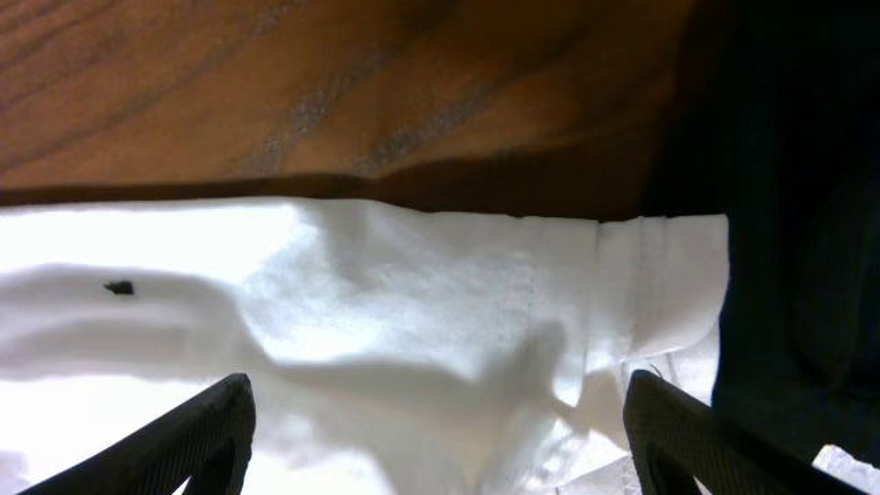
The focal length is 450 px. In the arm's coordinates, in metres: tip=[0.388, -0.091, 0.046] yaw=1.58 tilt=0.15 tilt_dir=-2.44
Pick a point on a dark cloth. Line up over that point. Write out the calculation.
Dark cloth: at (772, 158)
Spot straight below the gripper: (450, 314)
Gap right in the image ~ 0.083 m
Gap up in the image ~ 0.049 m
Image right, in the arm's axes = (cos(yaw), sin(yaw)) = (cos(1.58), sin(1.58)) = (-0.009, 1.000)
Image up, in the arm's axes = (-sin(yaw), cos(yaw)) = (-1.000, -0.009)
Move = gap right * image right + gap up * image up = 0.083 * (-0.009, 1.000) + 0.049 * (-1.000, -0.009) = (-0.050, 0.083) m
New position = tip + move = (0.388, -0.091) + (-0.050, 0.083) = (0.338, -0.008) m
Length of the move = sqrt((-0.050)**2 + 0.083**2) = 0.097 m
Lined up before moving (within 0.02 m)? 0.097 >= 0.02, so no
